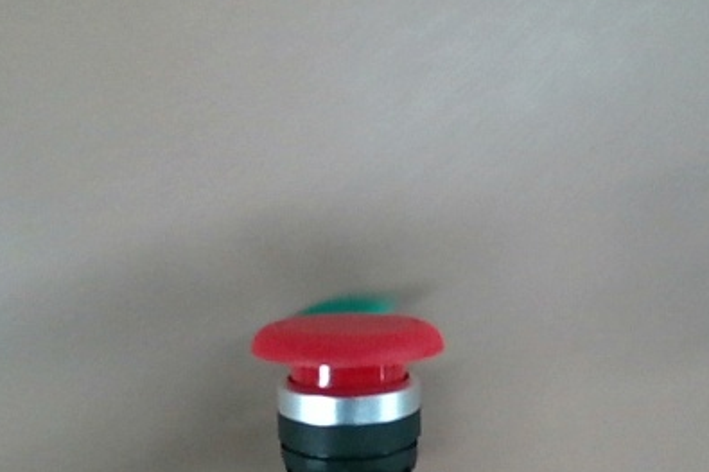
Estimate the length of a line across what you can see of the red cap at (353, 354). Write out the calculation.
Physical size ≈ 3.8 cm
Edges: (255, 354), (435, 354)
Size in pixels = 435 − 255 = 180 px
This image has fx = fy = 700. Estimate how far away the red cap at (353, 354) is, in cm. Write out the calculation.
Depth = focal length × physical size / size in pixels = 700 × 3.8 / 180 = 14.8 cm
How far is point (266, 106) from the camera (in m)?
0.281
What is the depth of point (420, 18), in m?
0.275
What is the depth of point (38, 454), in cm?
30.9
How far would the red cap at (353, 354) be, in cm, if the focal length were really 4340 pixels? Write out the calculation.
Depth = focal length × physical size / size in pixels = 4340 × 3.8 / 180 = 91.6 cm
